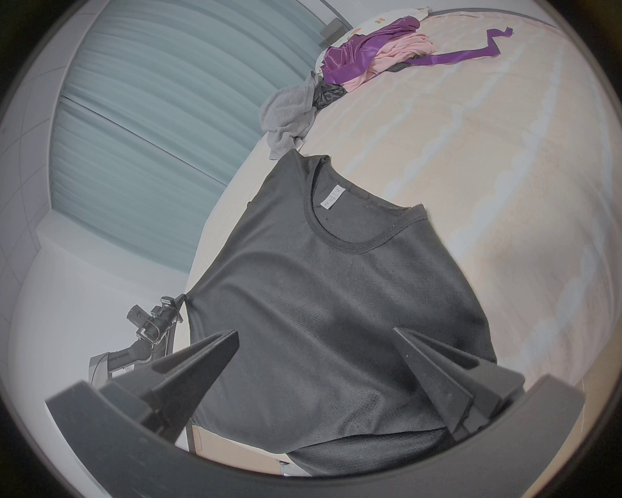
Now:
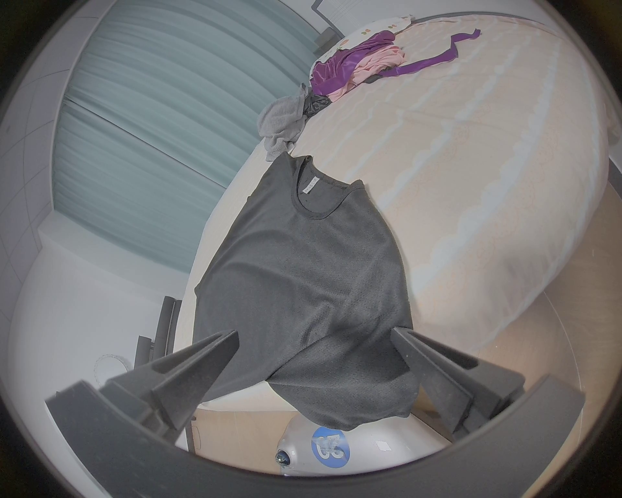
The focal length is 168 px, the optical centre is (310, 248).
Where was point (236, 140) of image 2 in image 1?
[237, 136]
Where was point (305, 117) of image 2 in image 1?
[315, 109]
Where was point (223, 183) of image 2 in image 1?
[224, 181]
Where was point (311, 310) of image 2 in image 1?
[344, 395]
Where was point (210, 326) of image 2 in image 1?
hidden
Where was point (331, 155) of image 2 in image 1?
[359, 156]
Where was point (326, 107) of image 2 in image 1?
[340, 97]
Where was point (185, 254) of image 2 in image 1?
[185, 253]
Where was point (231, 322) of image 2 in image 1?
[231, 363]
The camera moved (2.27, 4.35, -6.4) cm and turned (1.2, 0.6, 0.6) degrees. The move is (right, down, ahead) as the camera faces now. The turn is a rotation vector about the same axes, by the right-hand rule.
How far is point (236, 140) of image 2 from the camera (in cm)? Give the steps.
Match in image 1: (237, 136)
Lens distortion: too large to triangulate
Depth ≈ 130.8 cm
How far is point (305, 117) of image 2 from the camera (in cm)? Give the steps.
Match in image 1: (315, 109)
Lens distortion: too large to triangulate
Depth ≈ 45.1 cm
